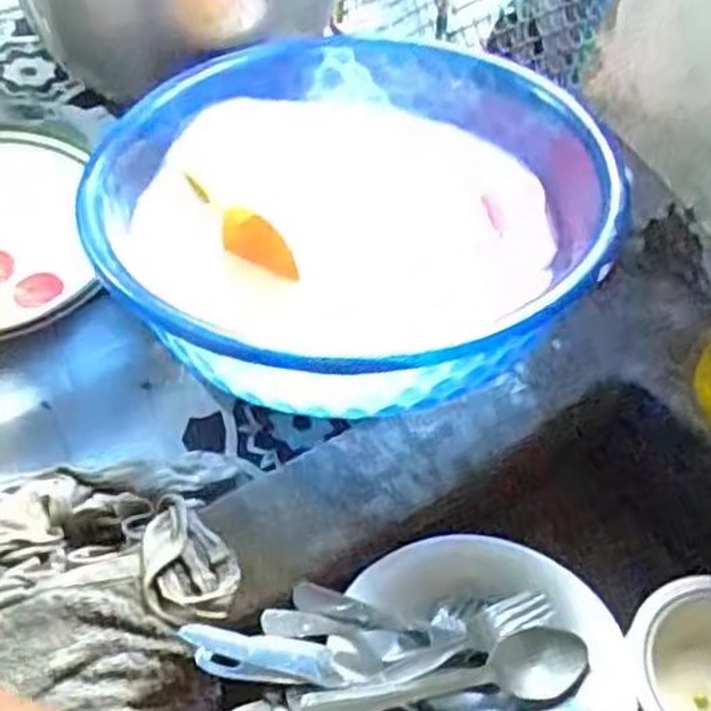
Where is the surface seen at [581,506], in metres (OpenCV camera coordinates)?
(0.144, 0.098, 0.545)

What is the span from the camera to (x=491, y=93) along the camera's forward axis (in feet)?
2.229

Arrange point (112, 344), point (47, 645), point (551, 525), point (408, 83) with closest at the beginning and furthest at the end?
point (47, 645) < point (551, 525) < point (112, 344) < point (408, 83)

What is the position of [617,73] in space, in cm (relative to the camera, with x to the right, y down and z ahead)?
(17.8, -19.0, 61.5)

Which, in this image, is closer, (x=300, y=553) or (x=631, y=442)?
(x=300, y=553)

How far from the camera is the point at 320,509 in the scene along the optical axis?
1.691 feet

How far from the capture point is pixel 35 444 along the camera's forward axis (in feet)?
1.844

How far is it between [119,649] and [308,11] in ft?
1.843

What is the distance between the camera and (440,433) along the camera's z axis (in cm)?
55.3

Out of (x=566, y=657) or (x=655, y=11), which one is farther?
(x=655, y=11)

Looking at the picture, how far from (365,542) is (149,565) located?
132 mm

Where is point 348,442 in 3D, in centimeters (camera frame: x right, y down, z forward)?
(-0.5, 5.7, 54.1)

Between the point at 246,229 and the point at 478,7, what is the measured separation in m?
0.343

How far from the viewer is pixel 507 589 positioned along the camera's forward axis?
52.2cm

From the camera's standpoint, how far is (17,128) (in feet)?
2.352

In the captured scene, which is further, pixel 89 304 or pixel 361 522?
pixel 89 304

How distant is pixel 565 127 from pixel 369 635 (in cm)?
39.1

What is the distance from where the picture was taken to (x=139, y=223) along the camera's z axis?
64.3cm

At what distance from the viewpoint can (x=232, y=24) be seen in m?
0.730

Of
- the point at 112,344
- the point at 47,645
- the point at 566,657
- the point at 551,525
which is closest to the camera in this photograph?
the point at 47,645

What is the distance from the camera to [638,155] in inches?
24.84

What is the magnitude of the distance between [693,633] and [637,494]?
9.0 centimetres

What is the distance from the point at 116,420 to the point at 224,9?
13.81 inches
